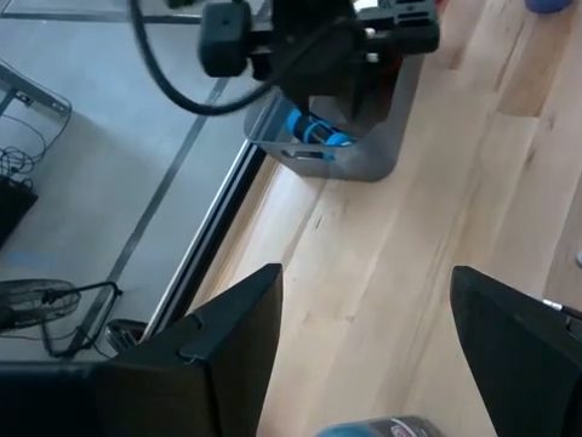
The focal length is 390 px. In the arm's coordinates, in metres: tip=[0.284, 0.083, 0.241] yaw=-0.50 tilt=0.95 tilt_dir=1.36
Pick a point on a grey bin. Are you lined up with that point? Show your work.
Grey bin: pixel (361, 162)
Spot straight below the gripper: (459, 398)
Gap right in the picture ≈ -0.050 m
Gap up in the picture ≈ 0.197 m
Picture right, in the arm's axes = (cos(yaw), sin(yaw)) = (cos(-0.50), sin(-0.50)) = (0.878, -0.479)
Picture up, in the arm's axes = (-sin(yaw), cos(yaw)) = (0.479, 0.878)
Move = gap right × picture right + gap up × picture up = -0.050 × (0.878, -0.479) + 0.197 × (0.479, 0.878) = (0.050, 0.197) m
Target = tip + move = (0.284, 0.083) + (0.050, 0.197) = (0.334, 0.280) m
Length of the move = √(0.050² + 0.197²) = 0.203 m
Lined up (within 0.02 m)? 0.203 ≥ 0.02, so no
